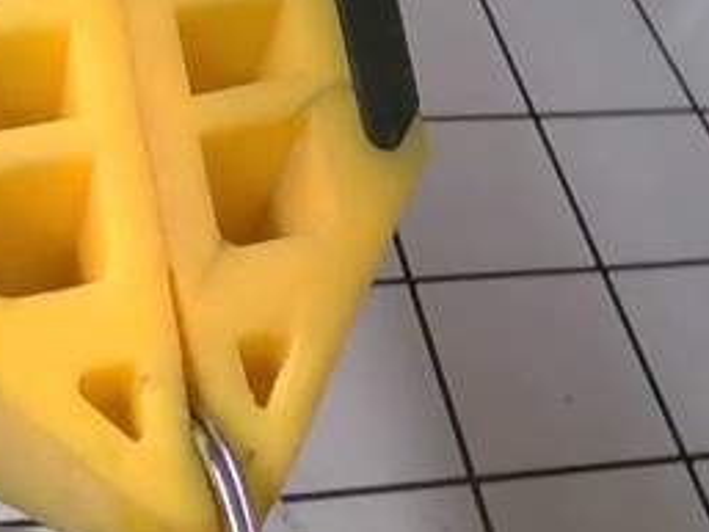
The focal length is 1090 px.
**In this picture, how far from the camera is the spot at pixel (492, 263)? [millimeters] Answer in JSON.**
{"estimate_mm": 544}

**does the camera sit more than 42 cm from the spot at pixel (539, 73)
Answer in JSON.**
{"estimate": true}

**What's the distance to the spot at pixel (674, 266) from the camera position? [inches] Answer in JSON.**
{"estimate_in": 22.5}

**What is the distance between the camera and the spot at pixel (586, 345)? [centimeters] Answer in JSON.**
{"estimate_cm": 53.0}

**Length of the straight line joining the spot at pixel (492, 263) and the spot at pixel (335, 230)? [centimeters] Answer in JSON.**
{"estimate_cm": 45.7}

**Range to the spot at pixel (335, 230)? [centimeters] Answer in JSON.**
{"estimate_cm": 9.2}

